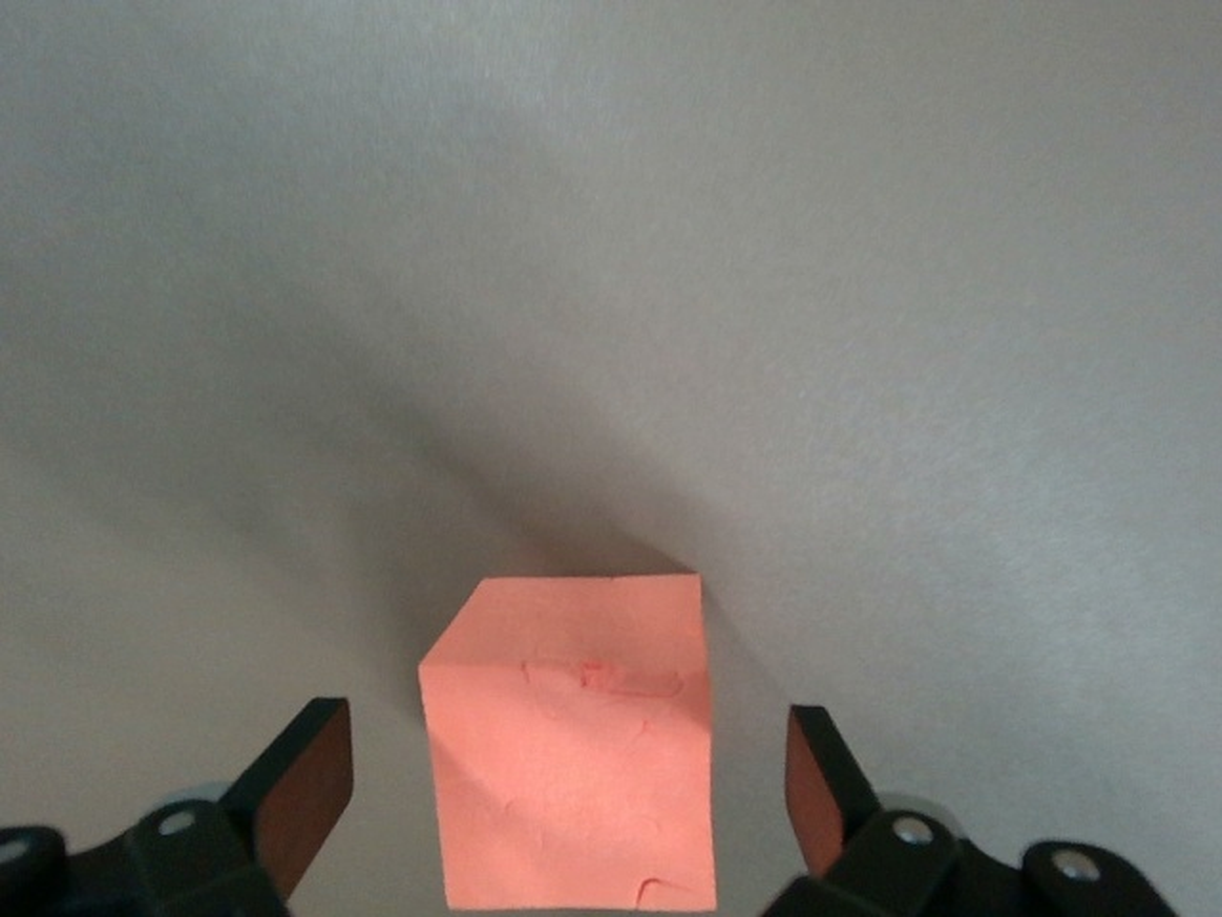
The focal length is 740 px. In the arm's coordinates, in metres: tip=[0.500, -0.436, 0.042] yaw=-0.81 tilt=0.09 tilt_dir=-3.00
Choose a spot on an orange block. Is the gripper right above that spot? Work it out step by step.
Orange block: at (566, 686)
Going straight down, the gripper lands at: (570, 746)
Error right in the picture ≈ 0.002 m
Error up in the picture ≈ 0.023 m
Picture right, in the arm's axes = (cos(yaw), sin(yaw)) = (cos(-0.81), sin(-0.81)) = (0.689, -0.724)
Picture up, in the arm's axes = (-sin(yaw), cos(yaw)) = (0.724, 0.689)
Move = error right × picture right + error up × picture up = 0.002 × (0.689, -0.724) + 0.023 × (0.724, 0.689) = (0.018, 0.014) m
Target = tip + move = (0.500, -0.436) + (0.018, 0.014) = (0.518, -0.422) m
Distance to move = √(0.018² + 0.014²) = 0.023 m
Lined up (within 0.02 m)? 0.023 ≥ 0.02, so no
